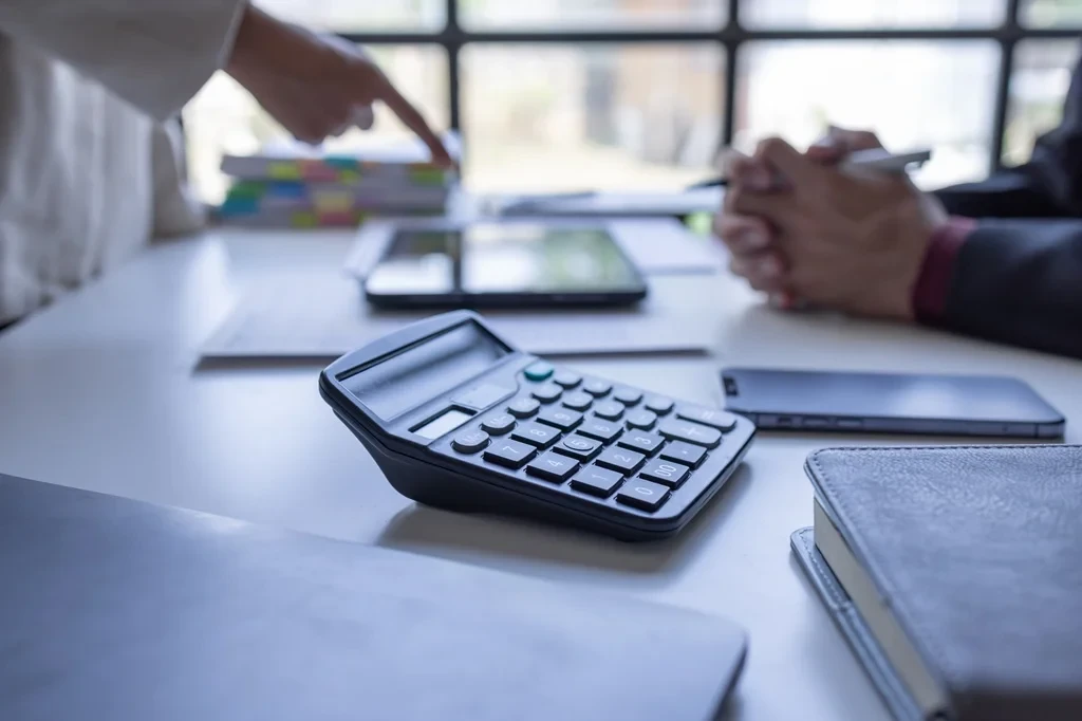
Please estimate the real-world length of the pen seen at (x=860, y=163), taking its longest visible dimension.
13.6 cm.
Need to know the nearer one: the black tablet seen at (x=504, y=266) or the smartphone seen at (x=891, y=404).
The smartphone.
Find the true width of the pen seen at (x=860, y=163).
1.0 cm.
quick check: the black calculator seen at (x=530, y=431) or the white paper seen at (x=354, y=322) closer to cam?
The black calculator.
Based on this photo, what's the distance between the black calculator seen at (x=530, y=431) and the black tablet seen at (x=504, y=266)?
28.9 cm.
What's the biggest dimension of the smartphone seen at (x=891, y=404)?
15.1 cm.
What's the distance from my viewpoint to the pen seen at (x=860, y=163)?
86.0 cm.
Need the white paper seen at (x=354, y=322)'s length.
26.5 cm.
